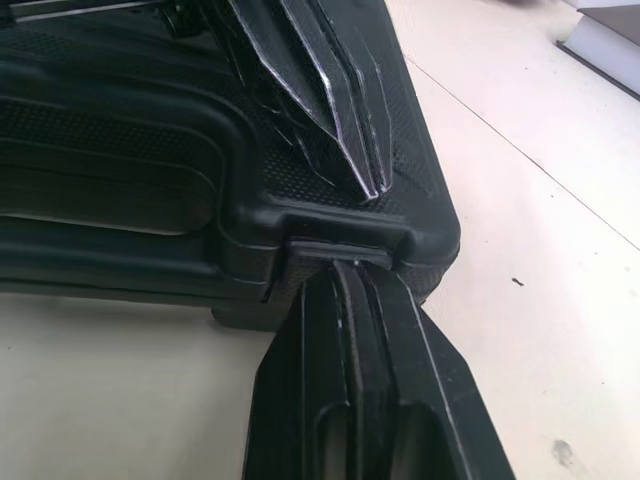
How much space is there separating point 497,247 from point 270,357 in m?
0.164

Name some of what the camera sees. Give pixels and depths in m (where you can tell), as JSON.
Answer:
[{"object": "textured lid", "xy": [120, 171]}, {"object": "small latch", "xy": [335, 250], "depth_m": 0.098}]

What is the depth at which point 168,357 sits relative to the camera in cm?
11.9

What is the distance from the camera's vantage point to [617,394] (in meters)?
0.155

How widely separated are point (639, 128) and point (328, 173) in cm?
37.7

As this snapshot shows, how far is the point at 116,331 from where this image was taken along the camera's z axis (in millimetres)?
119

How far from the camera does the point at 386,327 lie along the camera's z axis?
0.065m

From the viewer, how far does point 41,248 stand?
9.2 centimetres

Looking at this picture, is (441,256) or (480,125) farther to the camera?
(480,125)

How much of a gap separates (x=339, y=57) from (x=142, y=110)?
53mm

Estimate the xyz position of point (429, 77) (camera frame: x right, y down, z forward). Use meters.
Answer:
(0.086, -0.127, 0.302)

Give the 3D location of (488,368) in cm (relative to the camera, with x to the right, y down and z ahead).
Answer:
(6.5, 4.9, 14.9)

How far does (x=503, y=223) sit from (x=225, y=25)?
17.3 centimetres

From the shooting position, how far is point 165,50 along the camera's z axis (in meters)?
0.115

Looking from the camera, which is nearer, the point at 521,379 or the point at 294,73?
the point at 294,73

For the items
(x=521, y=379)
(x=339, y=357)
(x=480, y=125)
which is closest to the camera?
(x=339, y=357)

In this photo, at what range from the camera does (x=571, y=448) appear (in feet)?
0.445

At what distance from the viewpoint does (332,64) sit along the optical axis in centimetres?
9.1
